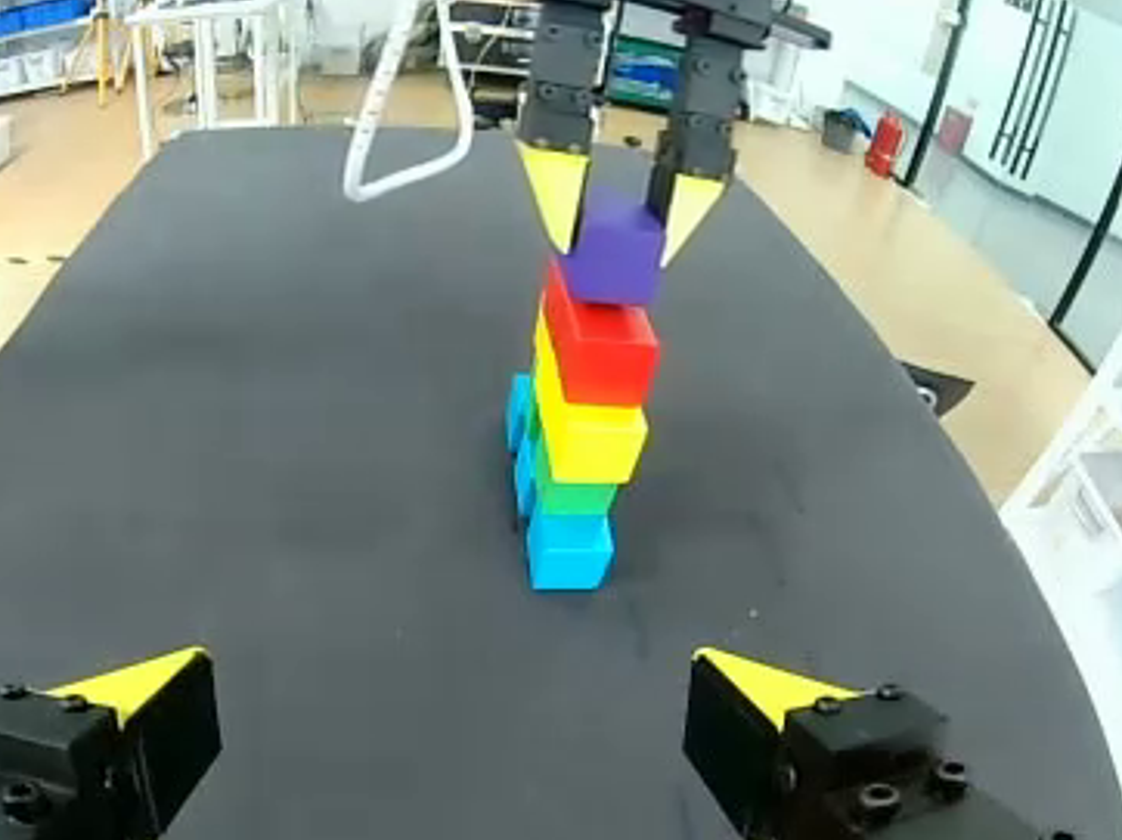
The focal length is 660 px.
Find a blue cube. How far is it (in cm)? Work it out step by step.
Location: (568, 547)
Edges: (528, 551), (612, 551)
Apparent size = 612 − 528 = 84 px
True size ≈ 3.5 cm
Distance from the camera = focal length × true size / apparent size = 660 × 3.5 / 84 = 27.5 cm
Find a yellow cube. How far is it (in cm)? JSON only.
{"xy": [590, 438], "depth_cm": 23.8}
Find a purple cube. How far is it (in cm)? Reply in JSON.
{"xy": [612, 265], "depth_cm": 22.0}
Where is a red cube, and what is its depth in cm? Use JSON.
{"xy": [602, 345], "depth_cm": 22.5}
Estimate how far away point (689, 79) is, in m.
0.191
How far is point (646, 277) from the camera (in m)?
0.222
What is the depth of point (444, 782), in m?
0.217
